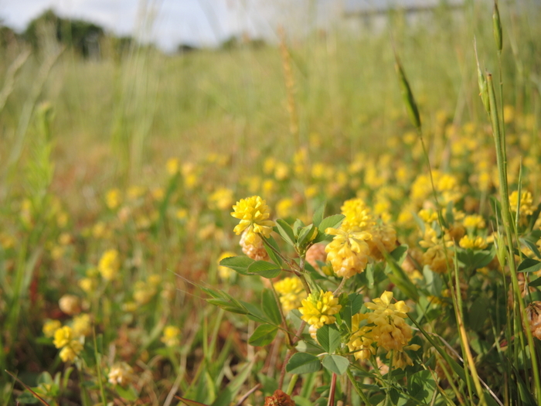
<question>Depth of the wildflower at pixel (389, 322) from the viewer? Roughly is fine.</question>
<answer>roughly 0.13 meters</answer>
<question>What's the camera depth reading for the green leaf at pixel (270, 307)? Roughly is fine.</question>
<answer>roughly 0.15 meters</answer>
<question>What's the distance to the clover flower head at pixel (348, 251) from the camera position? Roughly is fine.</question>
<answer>roughly 0.13 meters</answer>
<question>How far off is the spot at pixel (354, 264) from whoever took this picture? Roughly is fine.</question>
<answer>roughly 0.13 meters</answer>
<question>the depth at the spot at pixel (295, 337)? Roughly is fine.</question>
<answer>roughly 0.14 meters</answer>
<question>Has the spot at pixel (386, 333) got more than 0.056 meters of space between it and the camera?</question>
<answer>yep</answer>
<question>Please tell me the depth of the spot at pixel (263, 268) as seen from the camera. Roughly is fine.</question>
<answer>roughly 0.14 meters</answer>
